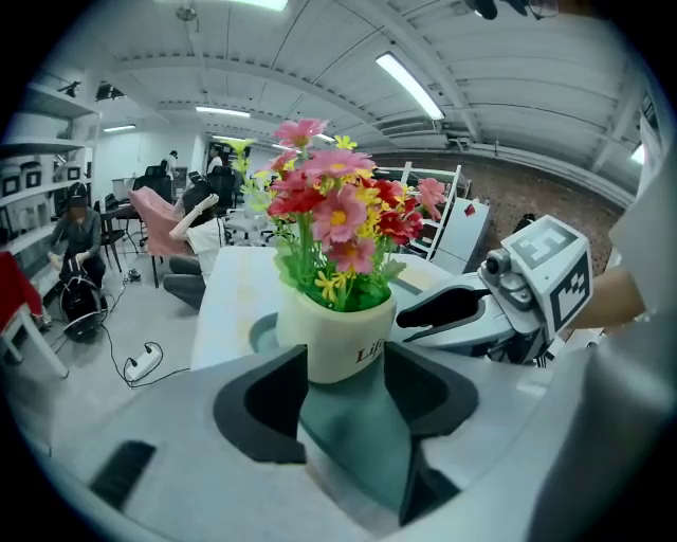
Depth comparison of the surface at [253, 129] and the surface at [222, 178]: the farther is the surface at [253, 129].
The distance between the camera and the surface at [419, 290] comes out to 0.3 m.
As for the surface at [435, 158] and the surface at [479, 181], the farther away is the surface at [435, 158].
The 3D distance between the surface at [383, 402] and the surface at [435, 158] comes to 4.1 m.
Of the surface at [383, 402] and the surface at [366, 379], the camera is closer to the surface at [383, 402].
